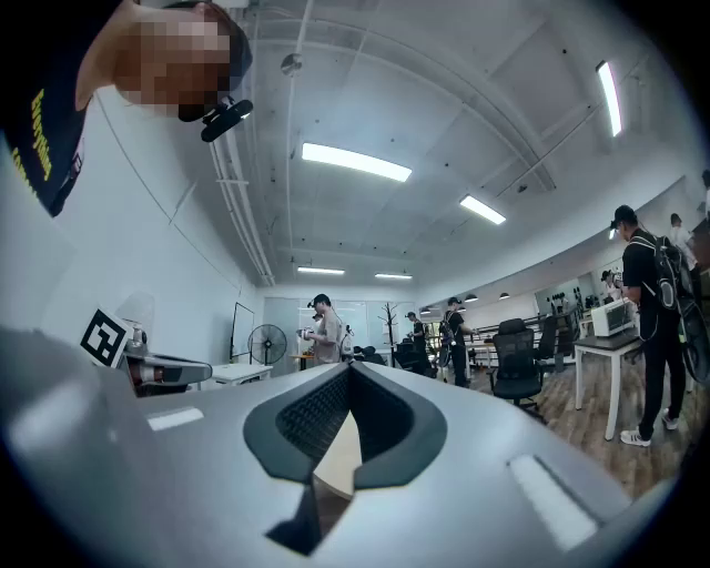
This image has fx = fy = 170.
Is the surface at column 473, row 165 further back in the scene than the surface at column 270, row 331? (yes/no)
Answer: No
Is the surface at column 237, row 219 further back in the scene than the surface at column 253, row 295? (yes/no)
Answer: No
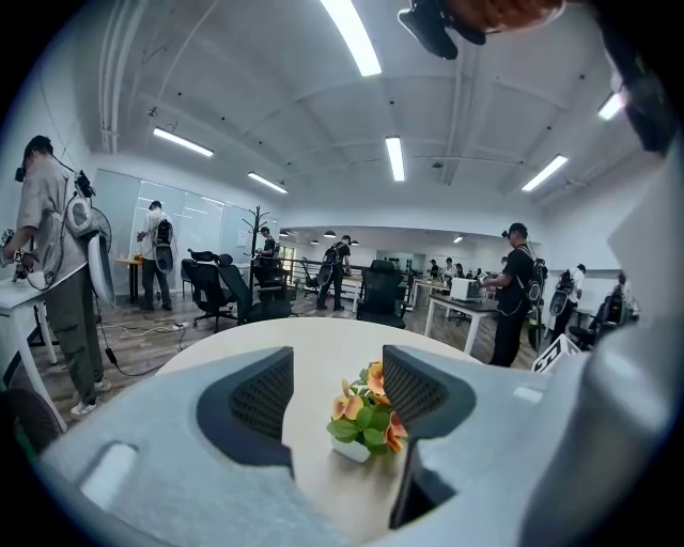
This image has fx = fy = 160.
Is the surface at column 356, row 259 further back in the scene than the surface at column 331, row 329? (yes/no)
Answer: Yes
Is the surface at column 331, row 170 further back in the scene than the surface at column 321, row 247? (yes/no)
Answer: No
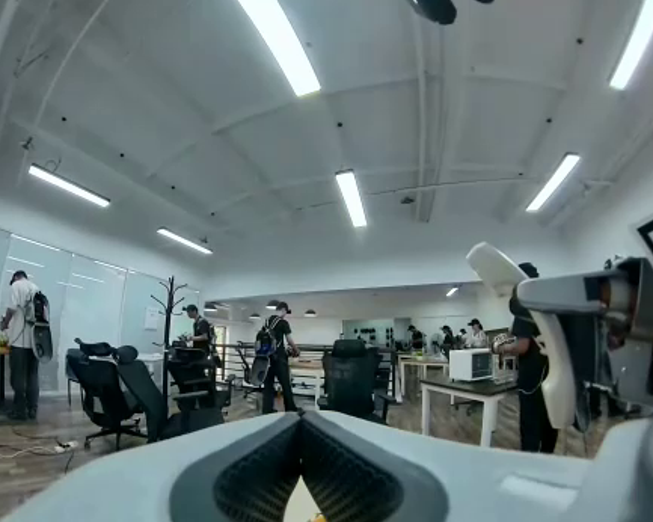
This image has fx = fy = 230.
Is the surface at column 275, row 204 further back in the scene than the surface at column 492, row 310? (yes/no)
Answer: No
